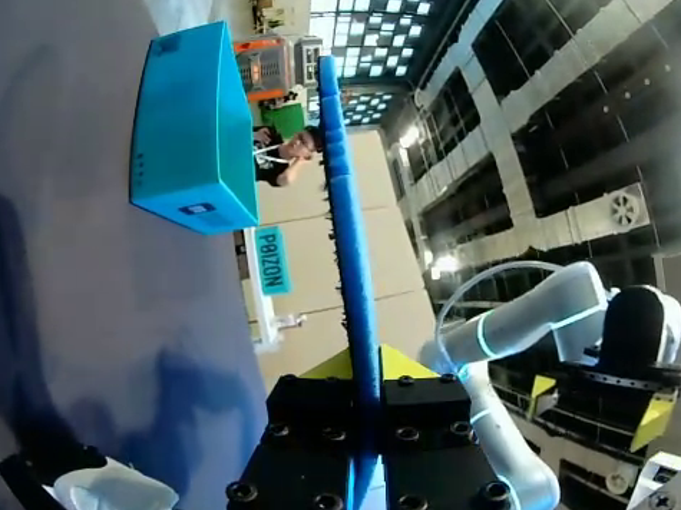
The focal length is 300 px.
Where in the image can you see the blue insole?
[344,208]

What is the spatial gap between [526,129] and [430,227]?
3.731 meters

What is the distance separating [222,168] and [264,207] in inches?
73.01

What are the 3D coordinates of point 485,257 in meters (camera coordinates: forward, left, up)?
(6.178, -3.191, -0.087)

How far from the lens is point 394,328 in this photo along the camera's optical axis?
2.243 m

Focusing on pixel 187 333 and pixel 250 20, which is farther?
pixel 250 20

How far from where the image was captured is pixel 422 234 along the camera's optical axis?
7934 millimetres

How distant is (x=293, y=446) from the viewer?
2.74 inches

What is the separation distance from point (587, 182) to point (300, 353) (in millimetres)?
4959

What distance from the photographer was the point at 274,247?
181.0cm

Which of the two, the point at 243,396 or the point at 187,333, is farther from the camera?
the point at 243,396

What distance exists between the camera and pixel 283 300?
7.540 feet

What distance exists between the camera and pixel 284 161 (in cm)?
193.6

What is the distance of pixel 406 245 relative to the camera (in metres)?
2.491

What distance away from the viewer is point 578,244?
162.95 inches

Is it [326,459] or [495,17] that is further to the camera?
[495,17]

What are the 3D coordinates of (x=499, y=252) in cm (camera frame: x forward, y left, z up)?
(576.9, -333.6, 0.0)

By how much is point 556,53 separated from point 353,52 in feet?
16.386
